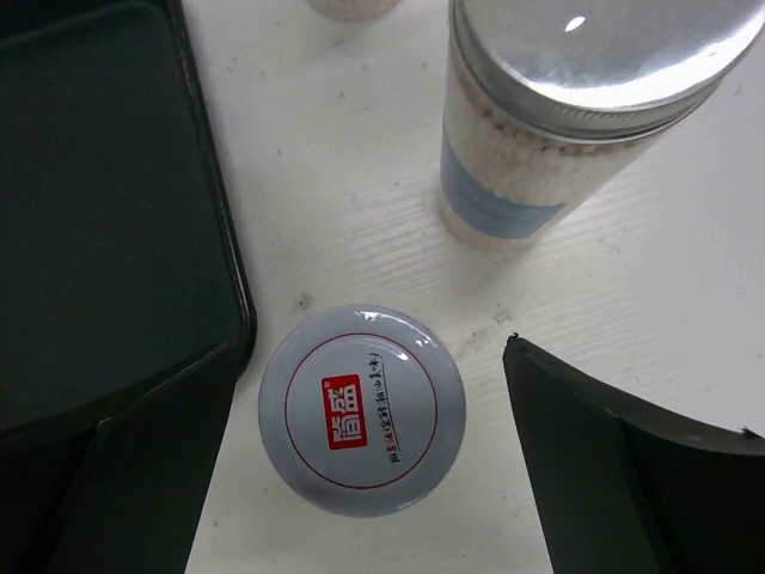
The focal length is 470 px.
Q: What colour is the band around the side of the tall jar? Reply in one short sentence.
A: The band is blue.
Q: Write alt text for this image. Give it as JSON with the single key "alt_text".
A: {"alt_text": "View from above of a robot gripper over a pale table, with a round lid bearing a red logo between its dark fingers, a tall jar with a metallic lid nearby and a dark tray on the left."}
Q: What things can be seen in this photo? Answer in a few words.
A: Jars with lids, a tray, gripper fingers, a table
